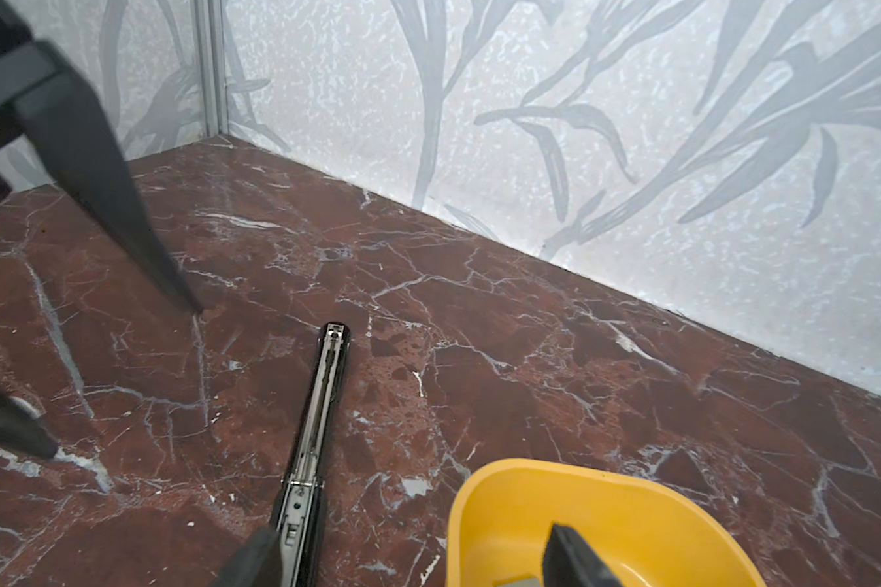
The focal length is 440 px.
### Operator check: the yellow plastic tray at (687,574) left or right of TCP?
Right, that's it.

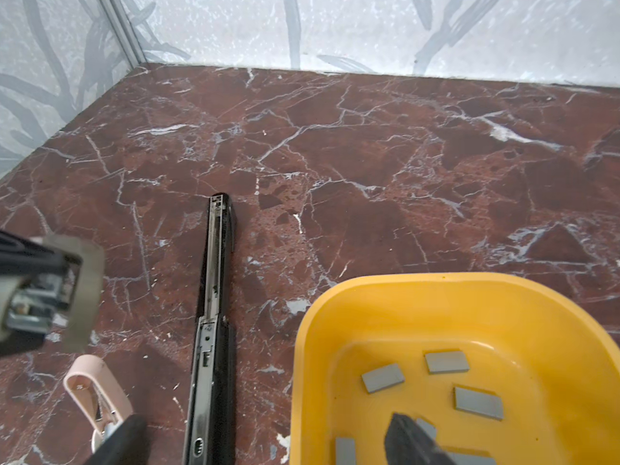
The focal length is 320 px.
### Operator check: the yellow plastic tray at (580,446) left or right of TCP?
Right, that's it.

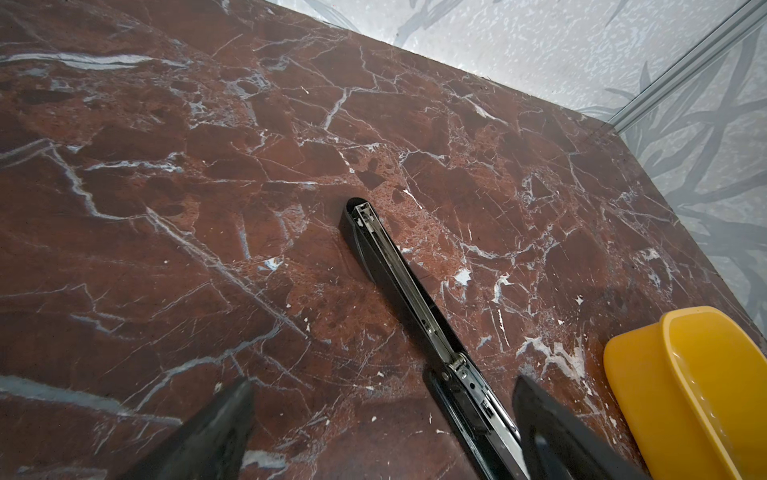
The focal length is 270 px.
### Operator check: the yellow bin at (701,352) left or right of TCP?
Right, that's it.

